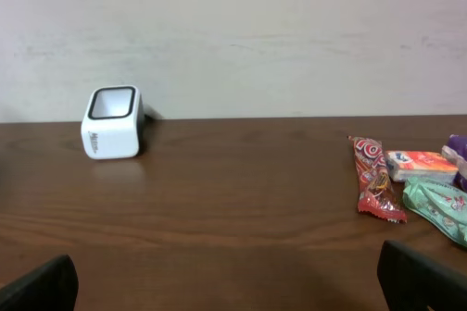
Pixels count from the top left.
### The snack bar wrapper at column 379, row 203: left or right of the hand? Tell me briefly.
Confirmed: right.

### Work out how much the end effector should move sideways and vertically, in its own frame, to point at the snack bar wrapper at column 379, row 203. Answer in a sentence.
The gripper should go 0.181m right and 0.109m down.

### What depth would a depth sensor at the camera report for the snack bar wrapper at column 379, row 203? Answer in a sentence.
It's roughly 0.339m from the lens.

